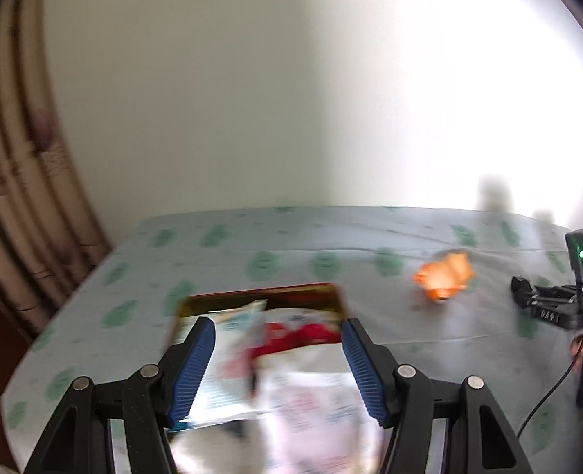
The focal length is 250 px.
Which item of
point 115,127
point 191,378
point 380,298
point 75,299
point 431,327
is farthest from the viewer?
point 115,127

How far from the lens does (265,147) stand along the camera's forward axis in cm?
44.0

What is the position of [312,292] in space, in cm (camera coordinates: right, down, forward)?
(2.2, 5.7, 25.7)

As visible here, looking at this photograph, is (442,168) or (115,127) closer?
(442,168)

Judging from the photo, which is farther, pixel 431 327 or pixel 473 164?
pixel 473 164

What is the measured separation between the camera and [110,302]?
1.049 feet

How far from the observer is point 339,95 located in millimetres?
366

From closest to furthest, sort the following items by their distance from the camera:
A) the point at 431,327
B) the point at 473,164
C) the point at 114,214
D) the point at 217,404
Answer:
the point at 217,404 → the point at 431,327 → the point at 473,164 → the point at 114,214

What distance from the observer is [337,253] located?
37.3cm

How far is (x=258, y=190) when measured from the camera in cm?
49.1

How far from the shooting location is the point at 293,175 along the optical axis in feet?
1.52

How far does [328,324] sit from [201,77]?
1.478 feet

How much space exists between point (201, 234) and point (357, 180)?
1.017 feet

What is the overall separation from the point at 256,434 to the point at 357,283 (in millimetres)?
226

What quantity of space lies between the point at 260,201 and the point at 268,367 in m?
0.38

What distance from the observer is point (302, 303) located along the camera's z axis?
26.3 cm

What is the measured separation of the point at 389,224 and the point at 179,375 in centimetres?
41.4

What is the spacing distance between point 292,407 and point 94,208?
0.79m

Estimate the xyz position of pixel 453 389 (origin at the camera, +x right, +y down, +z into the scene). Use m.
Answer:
(0.058, 0.051, 0.062)

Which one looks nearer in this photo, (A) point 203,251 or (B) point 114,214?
(A) point 203,251

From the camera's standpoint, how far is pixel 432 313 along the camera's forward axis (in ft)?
0.85

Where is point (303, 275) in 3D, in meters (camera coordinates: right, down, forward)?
(0.017, 0.052, 0.343)

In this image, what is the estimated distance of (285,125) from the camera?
1.347 ft
